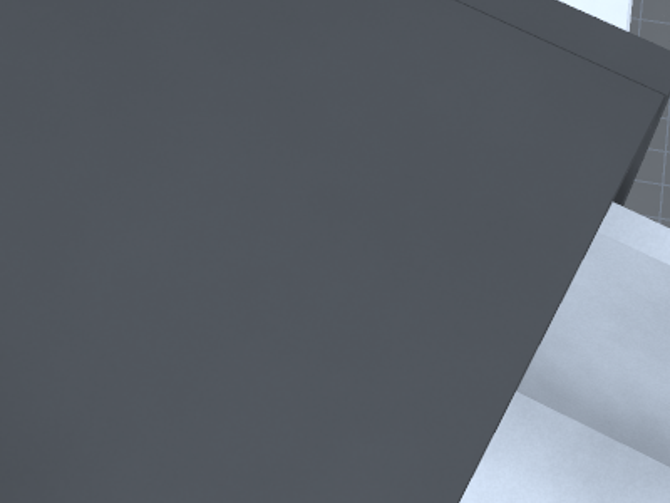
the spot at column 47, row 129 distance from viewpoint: 357 millimeters
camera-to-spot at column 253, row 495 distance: 327 millimeters
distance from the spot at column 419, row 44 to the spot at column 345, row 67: 16 millimeters
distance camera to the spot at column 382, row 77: 365 millimeters
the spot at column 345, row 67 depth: 366 millimeters
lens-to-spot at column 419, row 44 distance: 369 millimeters
